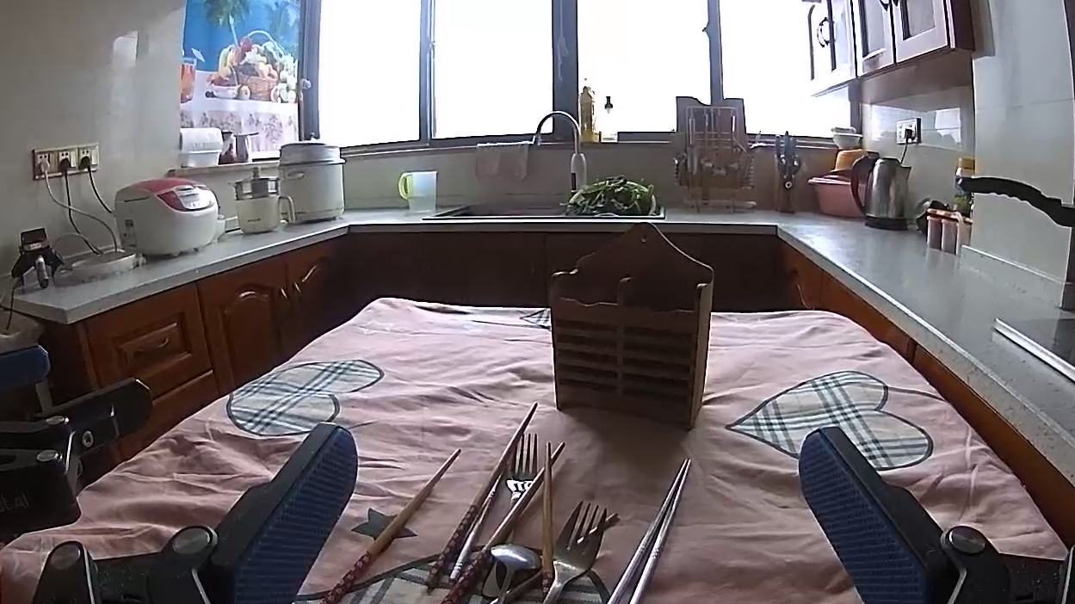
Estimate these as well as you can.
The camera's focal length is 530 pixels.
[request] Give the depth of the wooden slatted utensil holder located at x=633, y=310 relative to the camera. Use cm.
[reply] about 48.5 cm
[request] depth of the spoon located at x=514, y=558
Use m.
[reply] about 0.306 m
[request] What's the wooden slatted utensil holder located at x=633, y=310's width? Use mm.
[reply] about 153 mm
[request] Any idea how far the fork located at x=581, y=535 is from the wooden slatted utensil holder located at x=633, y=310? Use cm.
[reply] about 21.6 cm
